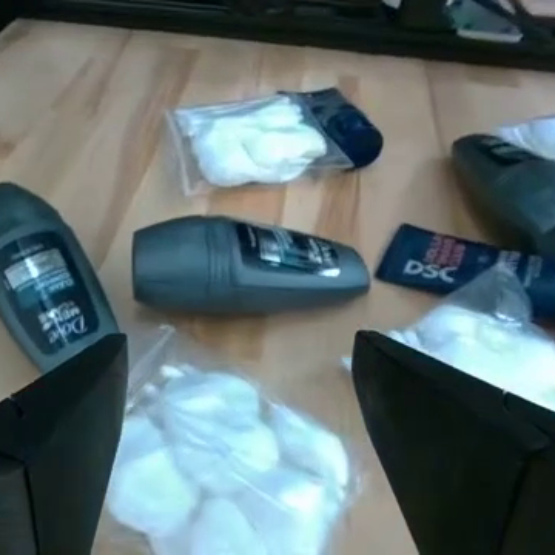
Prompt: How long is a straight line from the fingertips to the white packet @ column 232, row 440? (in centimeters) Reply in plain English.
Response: The separation between the fingertips and the white packet @ column 232, row 440 measures 8.6 centimeters.

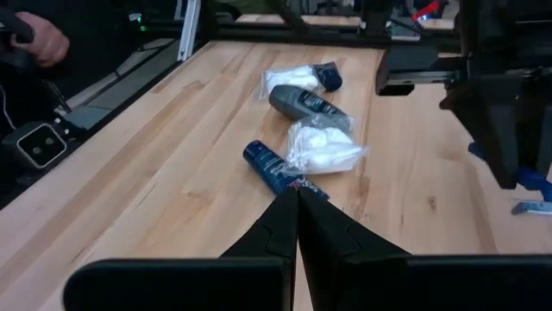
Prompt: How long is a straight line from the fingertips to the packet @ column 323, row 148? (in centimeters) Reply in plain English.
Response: The separation between the fingertips and the packet @ column 323, row 148 measures 20.2 centimeters.

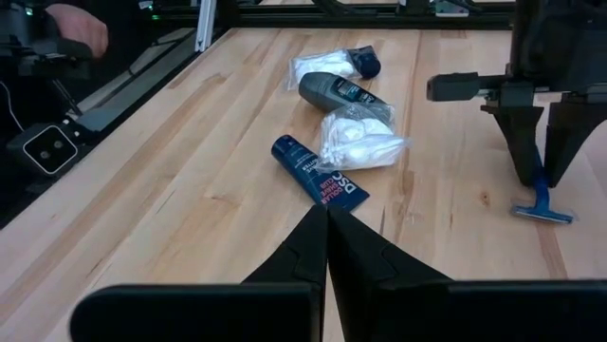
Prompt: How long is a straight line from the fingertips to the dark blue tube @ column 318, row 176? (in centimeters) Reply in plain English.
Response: The separation between the fingertips and the dark blue tube @ column 318, row 176 measures 17.9 centimeters.

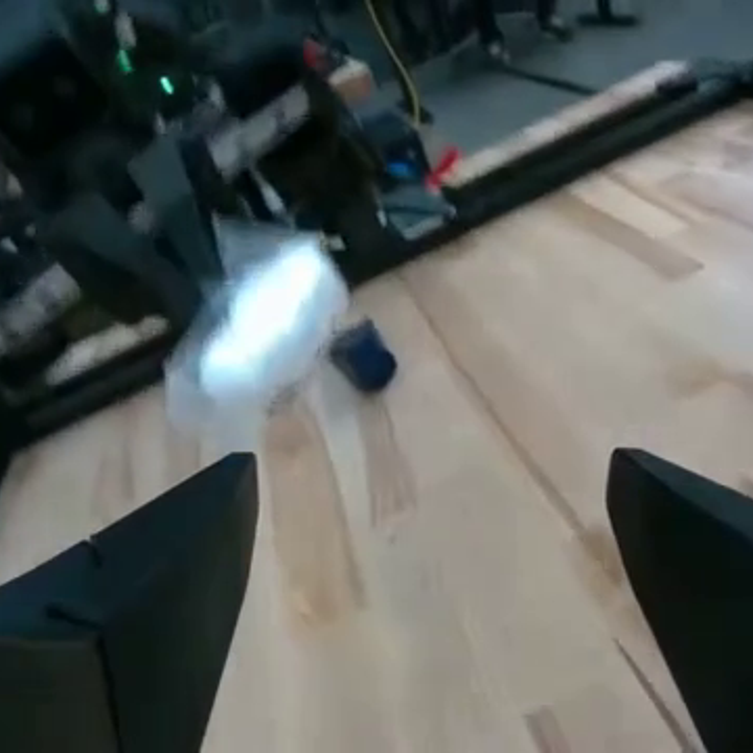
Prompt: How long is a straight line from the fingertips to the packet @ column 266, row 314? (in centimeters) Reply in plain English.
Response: The separation between the fingertips and the packet @ column 266, row 314 measures 11.6 centimeters.

